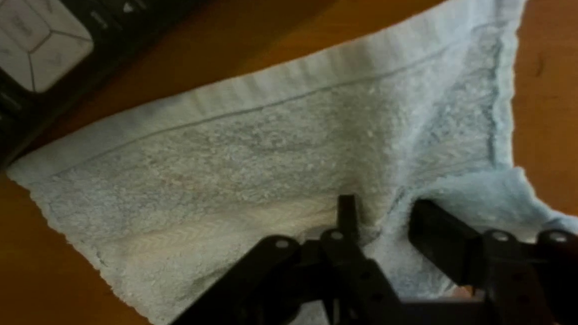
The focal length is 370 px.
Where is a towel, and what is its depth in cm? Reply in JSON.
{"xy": [217, 168], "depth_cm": 15.3}
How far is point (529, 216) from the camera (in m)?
0.152
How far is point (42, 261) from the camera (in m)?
0.201
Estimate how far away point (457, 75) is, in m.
0.129
